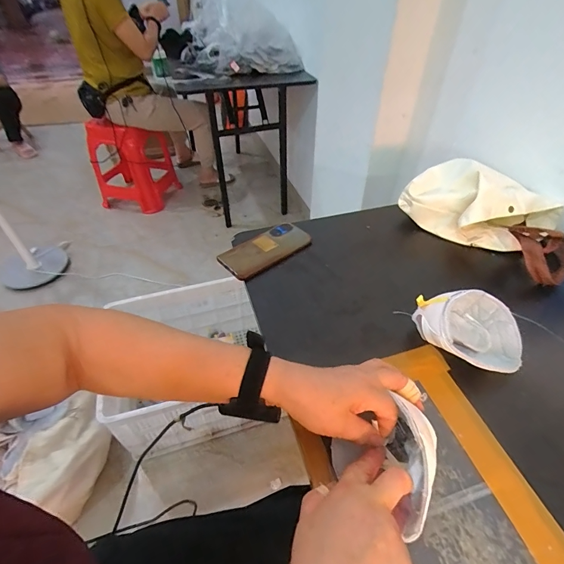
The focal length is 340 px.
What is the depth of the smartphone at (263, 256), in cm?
61.3
